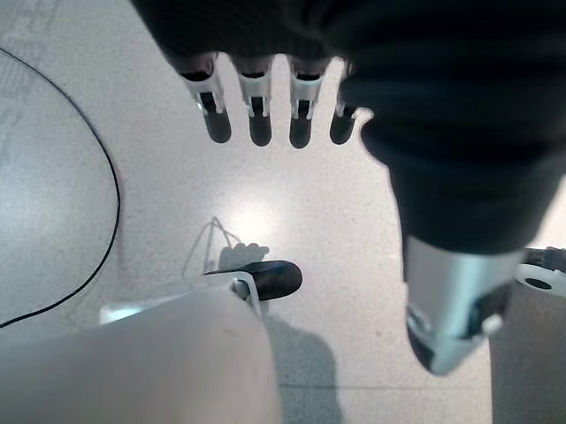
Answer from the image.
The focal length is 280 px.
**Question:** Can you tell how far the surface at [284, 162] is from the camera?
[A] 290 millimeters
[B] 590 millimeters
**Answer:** B

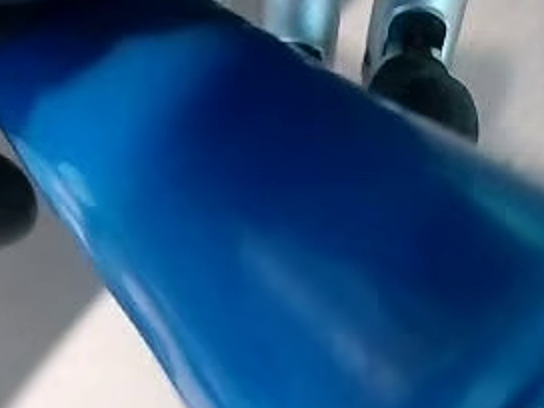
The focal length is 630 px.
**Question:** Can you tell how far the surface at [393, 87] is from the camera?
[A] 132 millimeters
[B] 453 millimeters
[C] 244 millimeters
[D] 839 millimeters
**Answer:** A

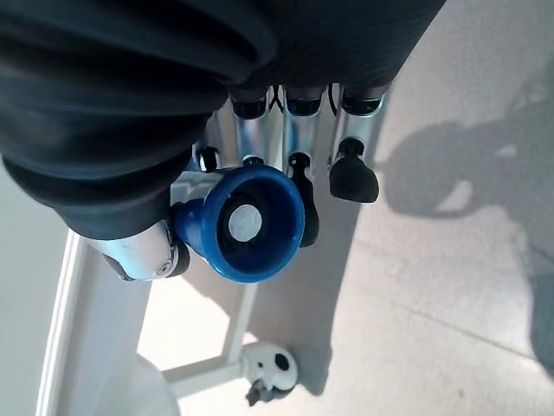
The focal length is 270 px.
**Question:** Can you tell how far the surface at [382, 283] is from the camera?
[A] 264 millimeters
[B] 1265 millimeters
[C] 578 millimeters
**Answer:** C

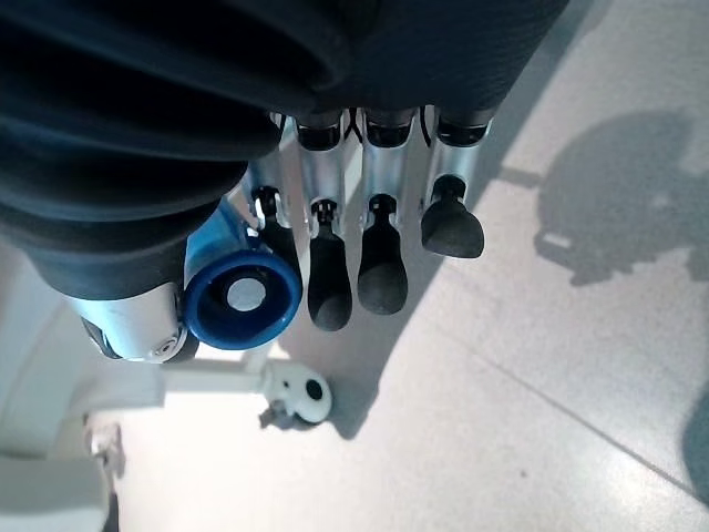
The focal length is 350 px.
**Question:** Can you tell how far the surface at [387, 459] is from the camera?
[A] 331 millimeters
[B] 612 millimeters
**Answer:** B

